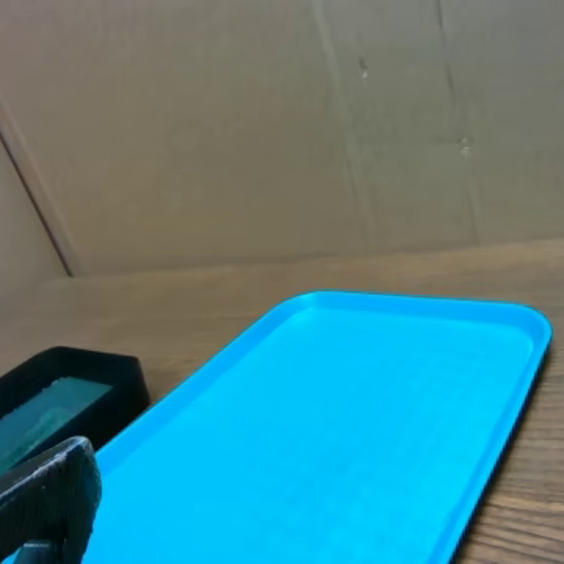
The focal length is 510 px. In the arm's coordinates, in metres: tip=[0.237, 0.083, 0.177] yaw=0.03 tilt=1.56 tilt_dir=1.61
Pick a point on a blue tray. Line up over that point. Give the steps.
Blue tray: at (314, 455)
Spot straight below the gripper: below the image
Gap right in the image ≈ -0.070 m
Gap up in the image ≈ 0.205 m
Image right, in the arm's axes = (cos(yaw), sin(yaw)) = (cos(0.03), sin(0.03)) = (1.000, 0.030)
Image up, in the arm's axes = (-sin(yaw), cos(yaw)) = (-0.030, 1.000)
Move = gap right * image right + gap up * image up = -0.070 * (1.000, 0.030) + 0.205 * (-0.030, 1.000) = (-0.076, 0.203) m
Goal = tip + move = (0.237, 0.083) + (-0.076, 0.203) = (0.161, 0.286) m
Length of the move = sqrt((-0.076)^2 + 0.203^2) = 0.217 m
Lined up before moving (within 0.02 m)? 0.217 >= 0.02, so no
